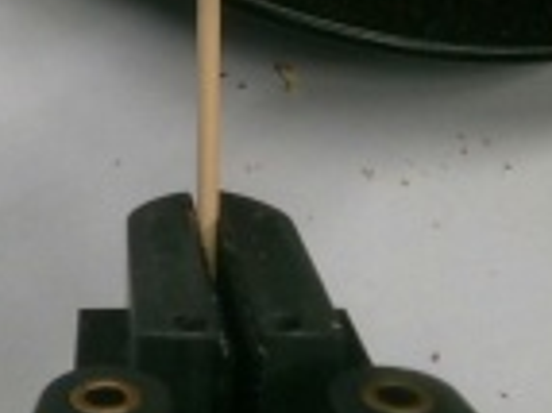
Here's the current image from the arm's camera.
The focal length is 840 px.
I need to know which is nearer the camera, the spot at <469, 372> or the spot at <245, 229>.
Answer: the spot at <245, 229>
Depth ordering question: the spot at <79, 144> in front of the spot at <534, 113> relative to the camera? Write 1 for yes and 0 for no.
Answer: 1
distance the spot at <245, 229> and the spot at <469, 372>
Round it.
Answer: 8cm
